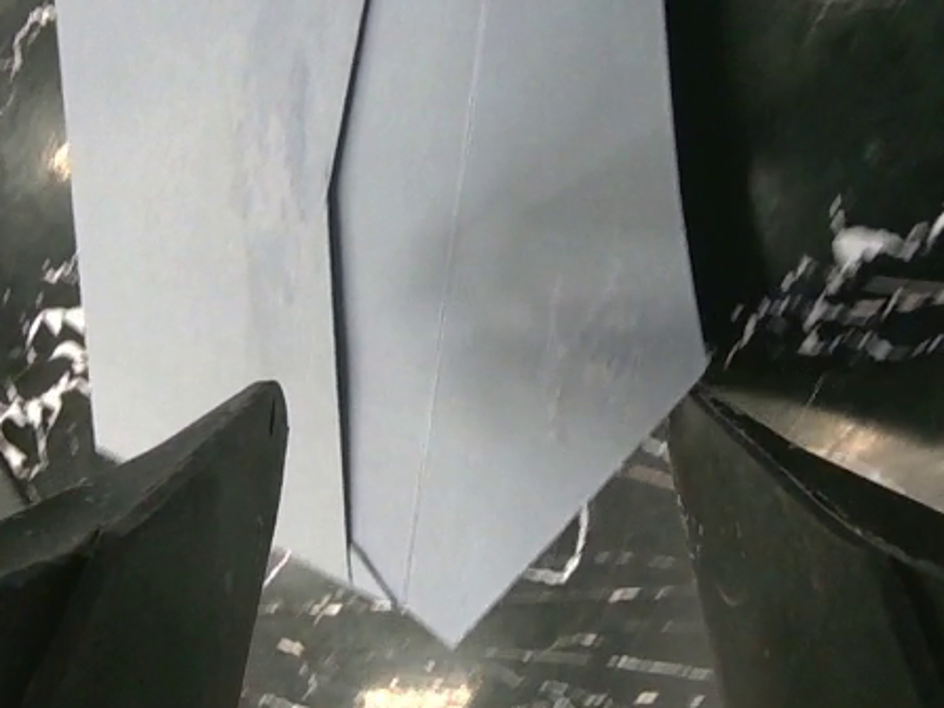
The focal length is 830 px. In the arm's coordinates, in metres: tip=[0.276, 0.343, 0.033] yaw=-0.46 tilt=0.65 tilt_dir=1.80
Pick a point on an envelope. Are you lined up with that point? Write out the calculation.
Envelope: at (362, 13)
Spot straight below the gripper: (524, 350)
Offset right in the picture ≈ -0.034 m
Offset up in the picture ≈ 0.065 m
Picture right, in the arm's axes = (cos(yaw), sin(yaw)) = (cos(-0.46), sin(-0.46)) = (0.896, -0.444)
Picture up, in the arm's axes = (-sin(yaw), cos(yaw)) = (0.444, 0.896)
Move = offset right · picture right + offset up · picture up = -0.034 · (0.896, -0.444) + 0.065 · (0.444, 0.896) = (-0.002, 0.073) m
Goal = tip + move = (0.276, 0.343) + (-0.002, 0.073) = (0.274, 0.416) m
Length of the move = √((-0.002)² + 0.073²) = 0.073 m
Lined up (within 0.02 m)? 0.073 ≥ 0.02, so no
